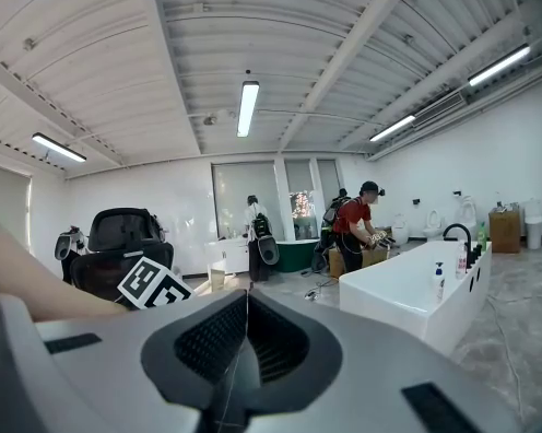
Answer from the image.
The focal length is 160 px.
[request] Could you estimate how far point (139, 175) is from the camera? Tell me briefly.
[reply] Seen from the camera, point (139, 175) lies at a depth of 298 centimetres.
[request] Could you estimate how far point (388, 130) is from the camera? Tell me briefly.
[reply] Seen from the camera, point (388, 130) lies at a depth of 284 centimetres.
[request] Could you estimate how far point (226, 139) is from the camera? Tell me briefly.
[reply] Seen from the camera, point (226, 139) lies at a depth of 322 centimetres.
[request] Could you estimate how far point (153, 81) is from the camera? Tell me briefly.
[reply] Seen from the camera, point (153, 81) lies at a depth of 133 centimetres.
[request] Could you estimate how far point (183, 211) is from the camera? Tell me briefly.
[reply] Seen from the camera, point (183, 211) lies at a depth of 323 centimetres.
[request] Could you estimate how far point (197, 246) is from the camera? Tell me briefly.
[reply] Seen from the camera, point (197, 246) lies at a depth of 325 centimetres.
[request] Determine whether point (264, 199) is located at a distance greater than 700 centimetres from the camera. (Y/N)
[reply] N
